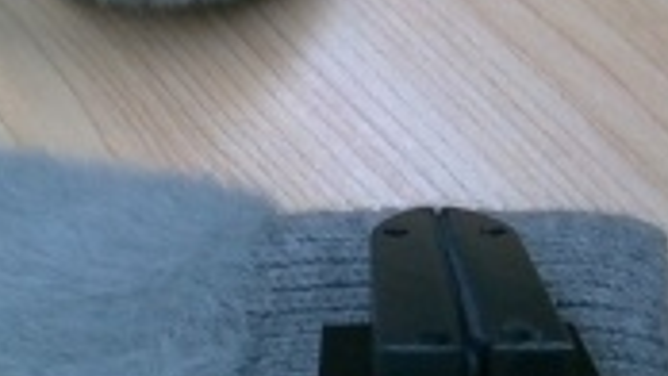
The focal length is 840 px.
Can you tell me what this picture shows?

A black two-fingered gripper is in front of a grey item with a fluffy part and a ribbed knit part, lying on a light wood-grain surface, with part of another dark grey object at the top edge.

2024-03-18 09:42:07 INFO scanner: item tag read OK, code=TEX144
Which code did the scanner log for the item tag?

TEX144

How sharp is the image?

It is rather soft and blurry, with little fine detail.

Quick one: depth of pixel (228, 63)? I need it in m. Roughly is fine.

0.18

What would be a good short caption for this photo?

Gripper over fuzzy grey knitwear

